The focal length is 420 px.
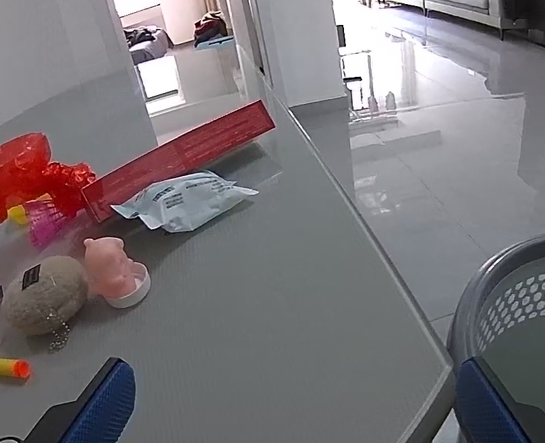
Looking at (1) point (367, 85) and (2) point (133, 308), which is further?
(1) point (367, 85)

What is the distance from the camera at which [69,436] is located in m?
0.07

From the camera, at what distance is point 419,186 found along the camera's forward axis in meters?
1.70

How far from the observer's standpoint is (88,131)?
699 millimetres

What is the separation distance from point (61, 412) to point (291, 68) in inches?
97.93

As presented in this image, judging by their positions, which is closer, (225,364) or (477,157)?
(225,364)

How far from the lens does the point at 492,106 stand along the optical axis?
2.28m

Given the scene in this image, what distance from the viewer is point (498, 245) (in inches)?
51.92

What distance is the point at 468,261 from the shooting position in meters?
1.29

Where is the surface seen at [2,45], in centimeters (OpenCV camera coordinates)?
(-130.2, -87.4, 155.5)

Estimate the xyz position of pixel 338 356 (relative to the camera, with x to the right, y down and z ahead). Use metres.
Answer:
(0.038, 0.078, 0.229)

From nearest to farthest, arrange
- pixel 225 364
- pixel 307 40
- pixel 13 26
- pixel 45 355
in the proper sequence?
pixel 225 364, pixel 45 355, pixel 13 26, pixel 307 40

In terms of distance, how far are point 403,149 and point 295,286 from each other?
1.87m

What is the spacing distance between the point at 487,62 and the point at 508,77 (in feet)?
1.41

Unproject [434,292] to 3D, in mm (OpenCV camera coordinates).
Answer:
(509, 217, 1218)

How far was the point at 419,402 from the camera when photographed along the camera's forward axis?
0.635ft

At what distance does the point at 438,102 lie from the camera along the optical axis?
2.43 m

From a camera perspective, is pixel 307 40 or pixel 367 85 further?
pixel 367 85

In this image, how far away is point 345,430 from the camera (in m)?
0.19

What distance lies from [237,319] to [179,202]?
0.12m

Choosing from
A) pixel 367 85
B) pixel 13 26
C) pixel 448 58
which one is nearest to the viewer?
pixel 13 26

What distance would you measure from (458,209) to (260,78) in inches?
43.88

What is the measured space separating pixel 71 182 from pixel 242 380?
0.29m
